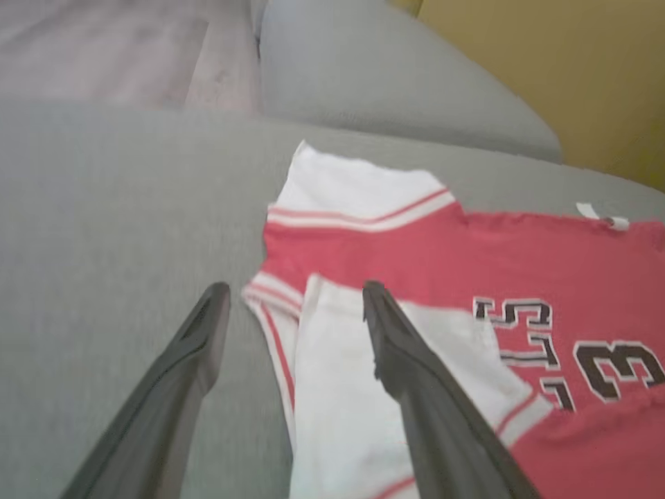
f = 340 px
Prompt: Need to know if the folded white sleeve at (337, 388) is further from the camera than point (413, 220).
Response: No.

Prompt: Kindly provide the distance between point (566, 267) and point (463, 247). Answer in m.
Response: 0.10 m.

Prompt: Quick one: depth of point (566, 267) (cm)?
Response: 30 cm.

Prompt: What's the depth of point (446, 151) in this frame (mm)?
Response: 437 mm.

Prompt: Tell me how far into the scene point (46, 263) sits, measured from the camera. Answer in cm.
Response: 18 cm.

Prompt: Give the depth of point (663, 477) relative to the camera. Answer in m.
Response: 0.19 m.

